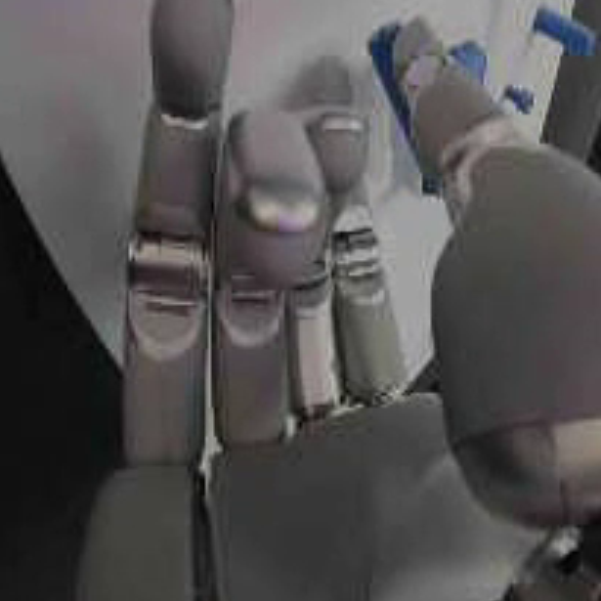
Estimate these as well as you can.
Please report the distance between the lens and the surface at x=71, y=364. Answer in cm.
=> 13.9
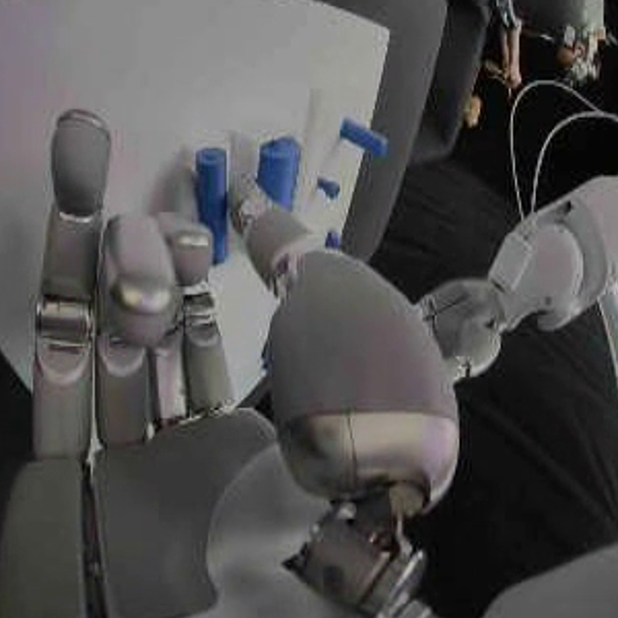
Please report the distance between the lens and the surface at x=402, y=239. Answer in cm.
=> 165.1
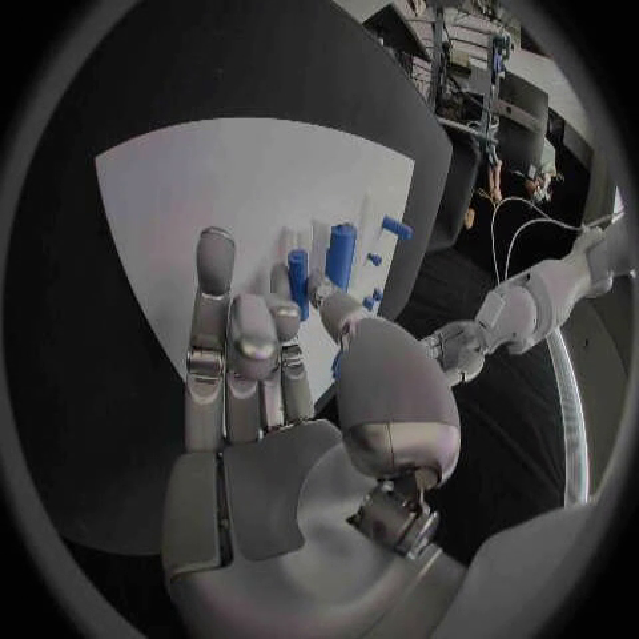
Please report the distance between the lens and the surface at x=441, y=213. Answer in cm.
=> 112.7
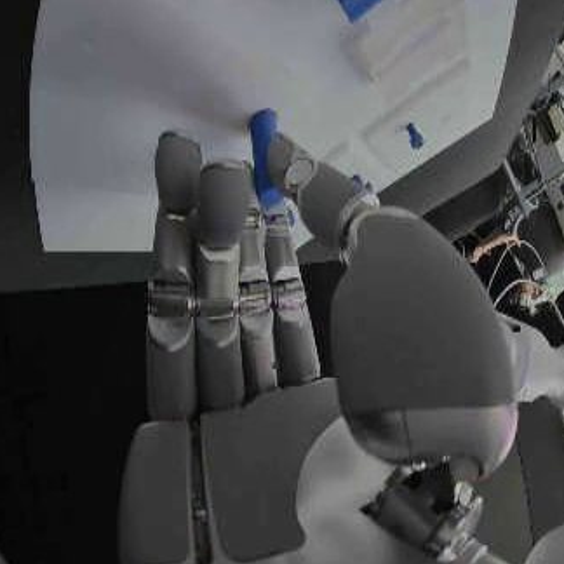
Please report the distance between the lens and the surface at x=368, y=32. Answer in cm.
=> 9.5
